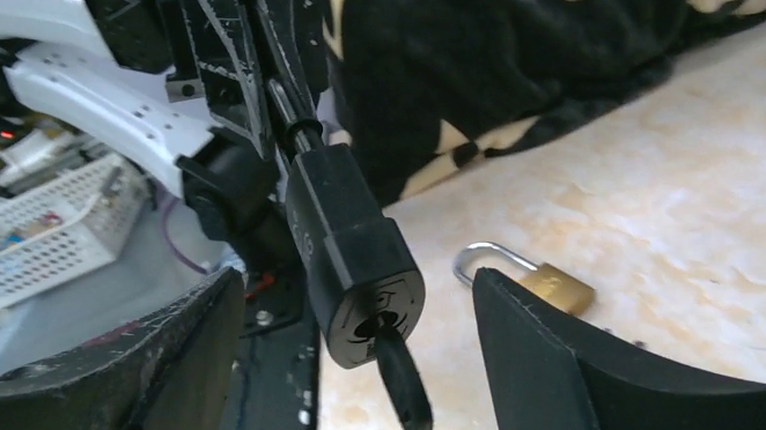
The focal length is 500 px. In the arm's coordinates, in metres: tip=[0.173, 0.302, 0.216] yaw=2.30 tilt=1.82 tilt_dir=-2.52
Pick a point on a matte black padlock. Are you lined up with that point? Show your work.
Matte black padlock: at (355, 241)
Spot straight below the gripper: (363, 278)
Error right in the image ≈ 0.008 m
Error up in the image ≈ -0.014 m, after correcting for the viewing angle (in raw pixels, the point is above the landing spot)
Image right, in the arm's axes = (cos(yaw), sin(yaw)) = (cos(2.30), sin(2.30)) = (-0.666, 0.746)
Image up, in the arm's axes = (-sin(yaw), cos(yaw)) = (-0.746, -0.666)
Move = error right * image right + error up * image up = 0.008 * (-0.666, 0.746) + (-0.014) * (-0.746, -0.666) = (0.005, 0.015) m
Goal = tip + move = (0.173, 0.302) + (0.005, 0.015) = (0.178, 0.317) m
Length of the move = sqrt(0.005^2 + 0.015^2) = 0.016 m
Lined up (within 0.02 m)? 0.016 < 0.02, so yes
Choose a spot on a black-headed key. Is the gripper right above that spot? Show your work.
Black-headed key: at (403, 390)
Spot straight below the gripper: (363, 278)
Error right in the image ≈ 0.008 m
Error up in the image ≈ -0.036 m
Image right, in the arm's axes = (cos(yaw), sin(yaw)) = (cos(2.30), sin(2.30)) = (-0.666, 0.746)
Image up, in the arm's axes = (-sin(yaw), cos(yaw)) = (-0.746, -0.666)
Move = error right * image right + error up * image up = 0.008 * (-0.666, 0.746) + (-0.036) * (-0.746, -0.666) = (0.022, 0.030) m
Goal = tip + move = (0.173, 0.302) + (0.022, 0.030) = (0.195, 0.332) m
Length of the move = sqrt(0.022^2 + 0.030^2) = 0.037 m
Lined up (within 0.02 m)? 0.037 >= 0.02, so no
